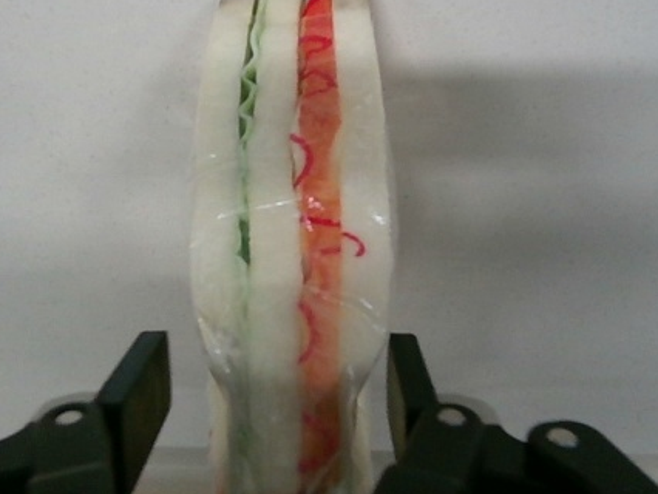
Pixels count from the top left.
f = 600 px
Q: Estimate the left/right move needed to align the gripper with the cream tray at (600, 17). I need it in inches.
A: right 4
Q: If I want the jaws centered on the cream tray at (600, 17) vertically in the wrist view, how far up or down do I go, in inches?
A: up 4
Q: Q: how far are the fingertips from the sandwich at (292, 235), in inches?
A: 2
Q: Along the viewing direction, how far away is the cream tray at (600, 17), in inches?
A: 7
